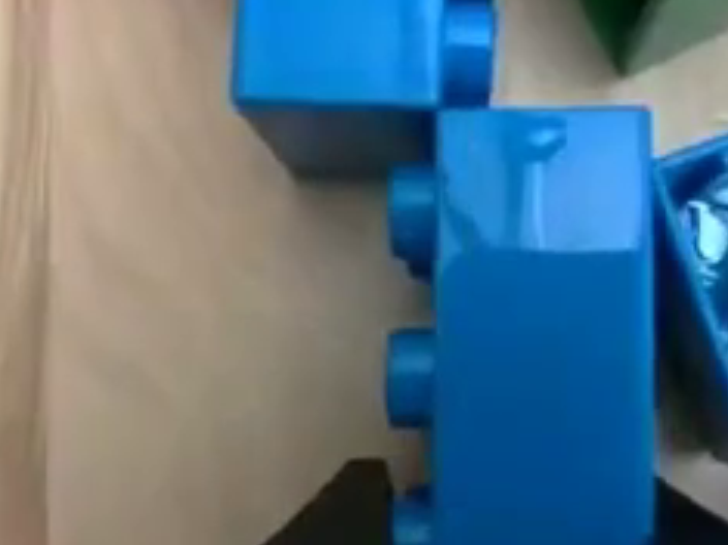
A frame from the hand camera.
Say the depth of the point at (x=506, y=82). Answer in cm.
11.8 cm.

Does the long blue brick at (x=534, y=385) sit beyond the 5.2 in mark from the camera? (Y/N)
N.

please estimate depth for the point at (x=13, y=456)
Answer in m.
0.119 m.

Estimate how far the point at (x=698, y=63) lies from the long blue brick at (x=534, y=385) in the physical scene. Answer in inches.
2.1 in.

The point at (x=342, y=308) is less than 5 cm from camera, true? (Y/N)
N.

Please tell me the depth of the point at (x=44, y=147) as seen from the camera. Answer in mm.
123 mm.

